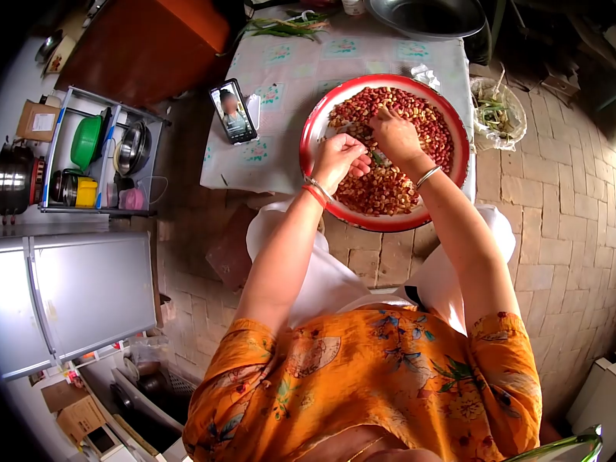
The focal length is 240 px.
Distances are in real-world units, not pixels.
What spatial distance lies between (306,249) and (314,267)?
0.09m

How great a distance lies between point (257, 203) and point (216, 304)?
0.57 m

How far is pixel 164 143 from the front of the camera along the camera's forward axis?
1.32 m

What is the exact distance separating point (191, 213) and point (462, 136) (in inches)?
50.10

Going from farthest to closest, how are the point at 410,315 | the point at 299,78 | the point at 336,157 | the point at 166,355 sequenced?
the point at 166,355, the point at 299,78, the point at 336,157, the point at 410,315

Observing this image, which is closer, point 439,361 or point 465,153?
point 439,361

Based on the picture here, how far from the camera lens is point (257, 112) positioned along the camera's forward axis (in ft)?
1.81

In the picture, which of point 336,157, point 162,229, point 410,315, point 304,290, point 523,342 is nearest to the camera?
point 523,342

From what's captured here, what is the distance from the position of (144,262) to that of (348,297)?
3.377ft

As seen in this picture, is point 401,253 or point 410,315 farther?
point 401,253

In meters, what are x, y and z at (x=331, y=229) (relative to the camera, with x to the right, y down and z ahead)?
(0.091, -0.006, 0.928)

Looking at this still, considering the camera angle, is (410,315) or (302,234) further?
(302,234)

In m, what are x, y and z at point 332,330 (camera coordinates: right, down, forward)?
(0.030, 0.132, 0.293)

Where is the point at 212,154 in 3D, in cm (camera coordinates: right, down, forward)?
(-27.4, -21.4, 60.9)

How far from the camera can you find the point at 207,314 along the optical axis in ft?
3.81

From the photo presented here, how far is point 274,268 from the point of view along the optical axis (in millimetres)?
368

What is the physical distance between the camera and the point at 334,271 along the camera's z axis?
1.583ft

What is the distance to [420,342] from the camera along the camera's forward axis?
238 mm

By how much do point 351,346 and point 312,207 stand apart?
0.22m

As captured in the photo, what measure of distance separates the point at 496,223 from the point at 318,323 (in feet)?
1.11

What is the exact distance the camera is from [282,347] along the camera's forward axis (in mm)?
300

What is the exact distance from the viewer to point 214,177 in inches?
23.81

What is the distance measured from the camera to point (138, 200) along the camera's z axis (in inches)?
46.82
